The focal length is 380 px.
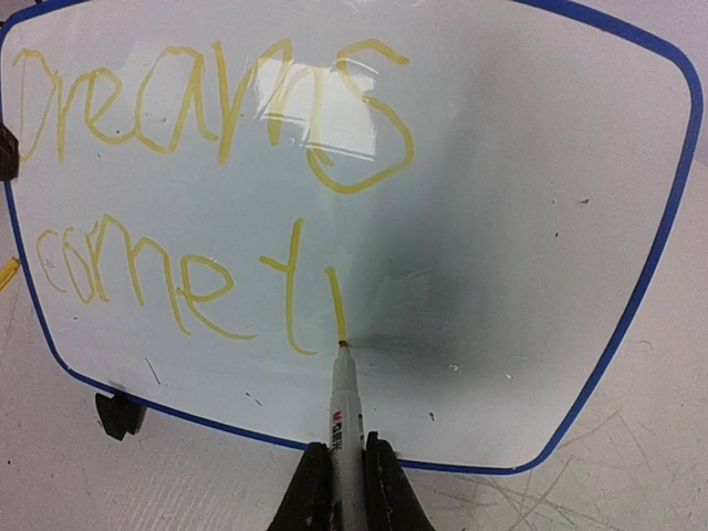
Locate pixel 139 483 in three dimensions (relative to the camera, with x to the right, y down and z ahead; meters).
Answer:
(-0.129, 0.136, 0.189)

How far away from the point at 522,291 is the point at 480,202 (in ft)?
0.124

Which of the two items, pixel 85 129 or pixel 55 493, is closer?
pixel 85 129

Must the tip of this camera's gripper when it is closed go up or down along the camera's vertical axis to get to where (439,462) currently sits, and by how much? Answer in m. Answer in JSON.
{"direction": "down", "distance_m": 0.048}

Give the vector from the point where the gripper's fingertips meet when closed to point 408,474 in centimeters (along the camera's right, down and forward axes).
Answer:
(3.5, 6.9, 10.4)

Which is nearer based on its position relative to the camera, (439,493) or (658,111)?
(658,111)

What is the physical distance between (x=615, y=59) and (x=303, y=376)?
171 mm

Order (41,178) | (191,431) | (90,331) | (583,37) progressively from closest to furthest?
(583,37) < (41,178) < (90,331) < (191,431)

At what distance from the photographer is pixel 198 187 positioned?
5.11 inches

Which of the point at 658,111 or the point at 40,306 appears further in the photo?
the point at 40,306

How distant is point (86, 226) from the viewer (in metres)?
0.146

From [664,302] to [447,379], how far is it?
0.254 meters

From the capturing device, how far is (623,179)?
10.4 centimetres

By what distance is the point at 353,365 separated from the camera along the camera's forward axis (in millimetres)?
142

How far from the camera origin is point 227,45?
0.106 metres

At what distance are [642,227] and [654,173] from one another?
21 millimetres

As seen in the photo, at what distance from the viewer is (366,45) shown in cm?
10.1

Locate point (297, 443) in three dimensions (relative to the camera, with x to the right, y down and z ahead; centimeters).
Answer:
(-2.5, 9.1, 18.3)

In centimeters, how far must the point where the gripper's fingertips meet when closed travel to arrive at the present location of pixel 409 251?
6.9

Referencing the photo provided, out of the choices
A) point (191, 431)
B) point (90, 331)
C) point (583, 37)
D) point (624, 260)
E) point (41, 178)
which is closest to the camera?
point (583, 37)

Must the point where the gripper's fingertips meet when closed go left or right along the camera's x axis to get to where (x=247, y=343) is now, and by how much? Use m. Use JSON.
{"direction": "left", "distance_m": 0.044}

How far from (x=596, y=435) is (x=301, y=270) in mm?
226

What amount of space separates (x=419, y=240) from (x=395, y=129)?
0.038m

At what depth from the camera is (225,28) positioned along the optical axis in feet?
0.337

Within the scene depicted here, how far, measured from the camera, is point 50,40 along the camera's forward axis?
0.108 meters

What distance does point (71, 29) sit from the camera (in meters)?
0.106

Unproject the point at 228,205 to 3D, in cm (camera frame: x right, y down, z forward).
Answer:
(-4.2, -2.2, 13.1)
